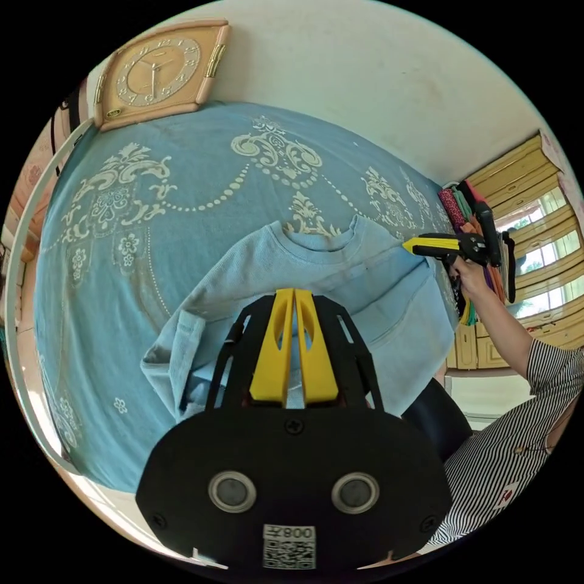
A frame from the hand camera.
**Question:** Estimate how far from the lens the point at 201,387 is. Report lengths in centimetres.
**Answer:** Roughly 17.3 cm from the viewpoint.

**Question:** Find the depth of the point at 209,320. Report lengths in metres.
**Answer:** Roughly 0.215 m.

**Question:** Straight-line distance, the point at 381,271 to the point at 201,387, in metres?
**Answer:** Best guess: 0.434 m.

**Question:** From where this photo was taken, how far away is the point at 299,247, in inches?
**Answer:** It's about 11.6 in away.

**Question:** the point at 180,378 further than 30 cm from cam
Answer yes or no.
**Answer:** no

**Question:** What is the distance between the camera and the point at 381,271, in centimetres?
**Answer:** 39.2 cm or so.

